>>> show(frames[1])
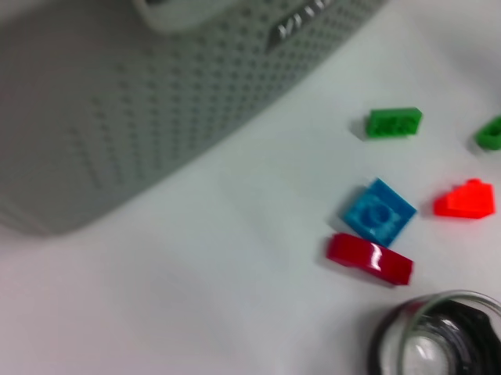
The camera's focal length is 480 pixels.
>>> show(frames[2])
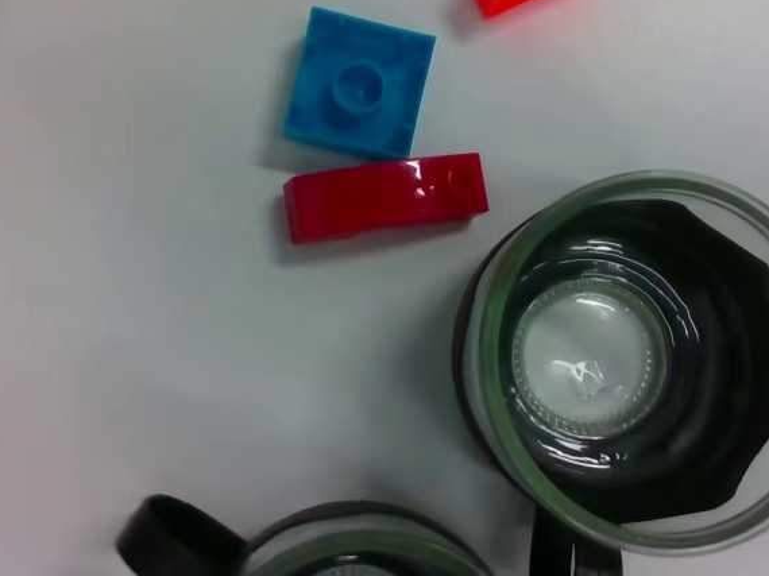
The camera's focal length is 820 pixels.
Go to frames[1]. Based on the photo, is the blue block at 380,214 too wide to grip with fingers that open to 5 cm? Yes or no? No.
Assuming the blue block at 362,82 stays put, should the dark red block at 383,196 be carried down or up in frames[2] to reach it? Up.
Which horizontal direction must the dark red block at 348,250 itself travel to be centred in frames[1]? Left.
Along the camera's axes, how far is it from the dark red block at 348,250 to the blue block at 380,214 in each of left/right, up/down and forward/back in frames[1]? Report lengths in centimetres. Right: 2.1 cm, then up: 2.0 cm, then forward: 1.1 cm.
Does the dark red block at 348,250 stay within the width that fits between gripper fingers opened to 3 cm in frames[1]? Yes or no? Yes.
